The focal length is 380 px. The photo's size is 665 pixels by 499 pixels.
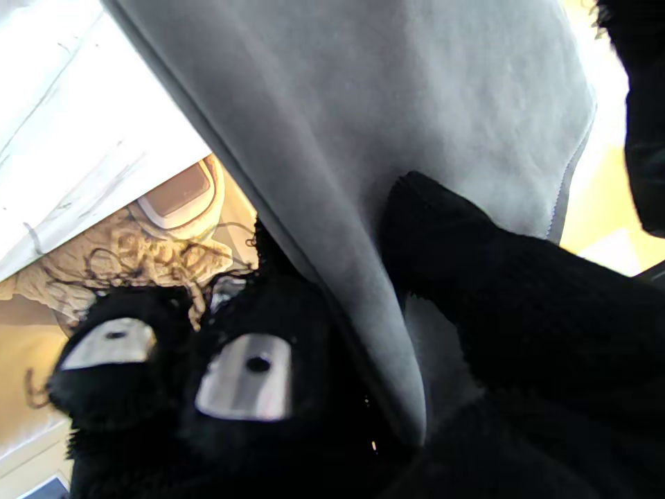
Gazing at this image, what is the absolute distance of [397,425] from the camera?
0.086 meters

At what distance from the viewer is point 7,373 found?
488 mm

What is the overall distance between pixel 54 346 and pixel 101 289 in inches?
3.82

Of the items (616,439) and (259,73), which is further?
(259,73)

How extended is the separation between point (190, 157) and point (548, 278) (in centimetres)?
47.5

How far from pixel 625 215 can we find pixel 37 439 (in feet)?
2.908

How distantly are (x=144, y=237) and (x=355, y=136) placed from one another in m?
0.488

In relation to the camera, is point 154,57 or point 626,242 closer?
point 154,57

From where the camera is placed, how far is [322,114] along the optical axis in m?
0.091

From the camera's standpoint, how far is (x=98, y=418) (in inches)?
2.33

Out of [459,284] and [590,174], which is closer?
[459,284]

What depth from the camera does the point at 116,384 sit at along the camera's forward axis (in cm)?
6.1

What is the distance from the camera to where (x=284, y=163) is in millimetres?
78

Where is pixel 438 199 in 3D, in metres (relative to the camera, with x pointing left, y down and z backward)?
(-0.024, -0.011, -0.088)

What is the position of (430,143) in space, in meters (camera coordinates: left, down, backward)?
(-0.030, -0.032, -0.116)

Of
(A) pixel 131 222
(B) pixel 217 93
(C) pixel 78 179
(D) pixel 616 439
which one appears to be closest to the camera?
(D) pixel 616 439

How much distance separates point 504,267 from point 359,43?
0.068m

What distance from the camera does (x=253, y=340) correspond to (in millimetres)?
64

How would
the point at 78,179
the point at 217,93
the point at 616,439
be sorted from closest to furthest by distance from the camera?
the point at 616,439 < the point at 217,93 < the point at 78,179

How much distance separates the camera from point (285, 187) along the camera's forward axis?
78 mm

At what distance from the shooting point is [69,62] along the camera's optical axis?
0.180 metres

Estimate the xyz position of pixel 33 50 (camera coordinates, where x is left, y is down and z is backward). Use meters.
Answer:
(0.130, -0.087, -0.159)
